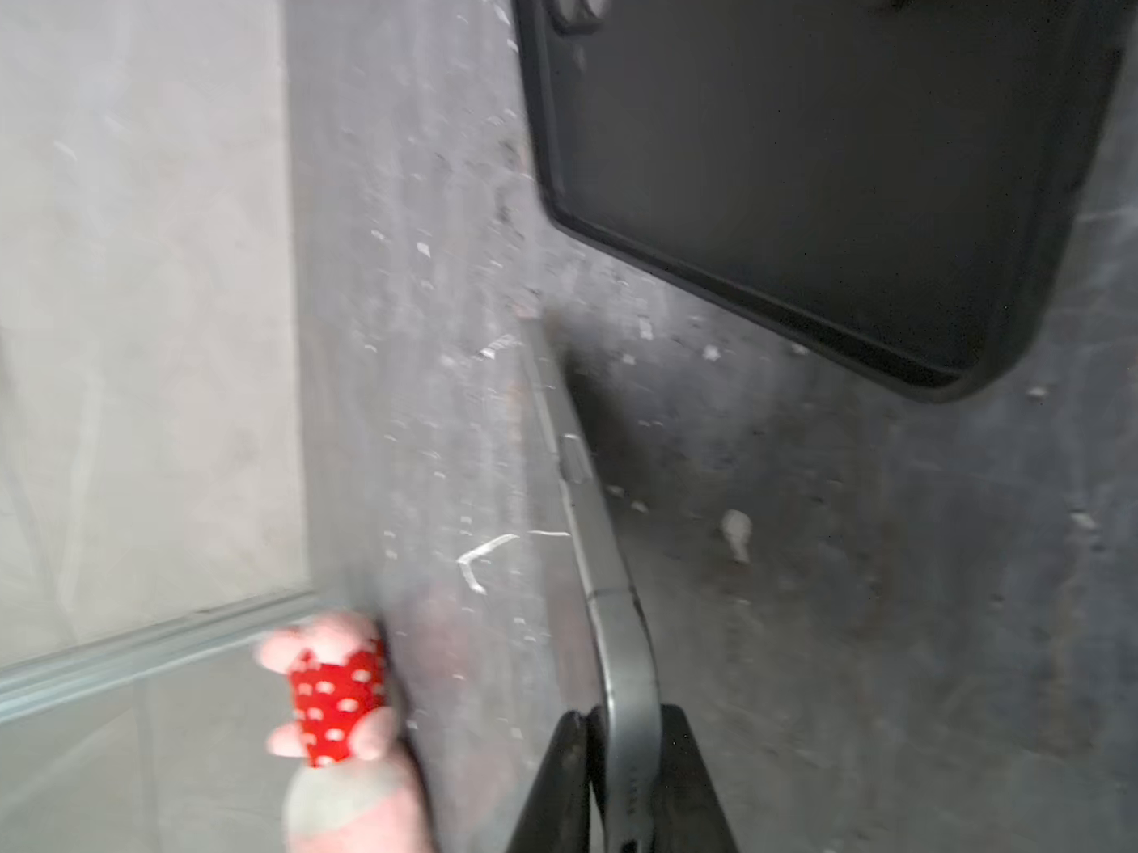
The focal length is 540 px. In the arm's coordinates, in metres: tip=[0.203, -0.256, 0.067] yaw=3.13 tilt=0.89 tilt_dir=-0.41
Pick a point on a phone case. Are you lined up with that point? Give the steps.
Phone case: at (814, 164)
Spot straight below the gripper: (808, 629)
Offset right in the image ~ -0.002 m
Offset up in the image ~ 0.102 m
Image right, in the arm's axes = (cos(yaw), sin(yaw)) = (cos(3.13), sin(3.13)) = (-1.000, 0.012)
Image up, in the arm's axes = (-sin(yaw), cos(yaw)) = (-0.012, -1.000)
Move = offset right * image right + offset up * image up = -0.002 * (-1.000, 0.012) + 0.102 * (-0.012, -1.000) = (0.001, -0.102) m
New position = tip + move = (0.203, -0.256) + (0.001, -0.102) = (0.204, -0.358) m
Length of the move = sqrt(0.001**2 + (-0.102)**2) = 0.102 m
Lined up (within 0.02 m)? 0.102 >= 0.02, so no
